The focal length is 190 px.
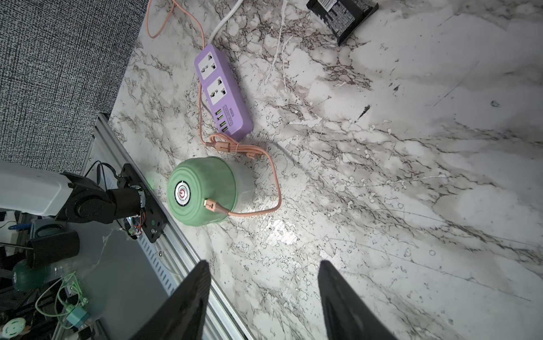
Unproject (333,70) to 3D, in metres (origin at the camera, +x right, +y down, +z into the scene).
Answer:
(0.096, -0.122, 0.264)

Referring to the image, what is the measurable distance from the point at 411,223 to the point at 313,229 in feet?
0.38

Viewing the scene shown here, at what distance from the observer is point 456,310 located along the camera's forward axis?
20.0 centimetres

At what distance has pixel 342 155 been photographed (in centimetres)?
25.6

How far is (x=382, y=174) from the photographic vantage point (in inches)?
9.22

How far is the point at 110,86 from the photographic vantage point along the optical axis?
56.0 centimetres

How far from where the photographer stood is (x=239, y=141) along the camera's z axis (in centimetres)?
33.4

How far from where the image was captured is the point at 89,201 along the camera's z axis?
0.35 metres

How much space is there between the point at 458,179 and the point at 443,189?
16 millimetres

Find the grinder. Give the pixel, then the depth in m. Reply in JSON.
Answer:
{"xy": [206, 191], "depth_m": 0.223}

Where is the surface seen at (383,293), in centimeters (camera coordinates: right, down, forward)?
(14.5, 14.6, 23.1)

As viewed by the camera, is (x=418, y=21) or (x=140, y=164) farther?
(x=140, y=164)

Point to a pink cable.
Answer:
(259,214)

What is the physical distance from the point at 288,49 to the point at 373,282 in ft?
1.07

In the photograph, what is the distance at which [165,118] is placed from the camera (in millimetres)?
431

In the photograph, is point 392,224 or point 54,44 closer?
point 392,224

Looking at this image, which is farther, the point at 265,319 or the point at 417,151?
the point at 265,319

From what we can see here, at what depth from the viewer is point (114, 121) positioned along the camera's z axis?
0.54 m

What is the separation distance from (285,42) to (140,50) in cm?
40.7

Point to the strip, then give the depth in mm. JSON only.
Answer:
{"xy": [223, 94], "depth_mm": 317}
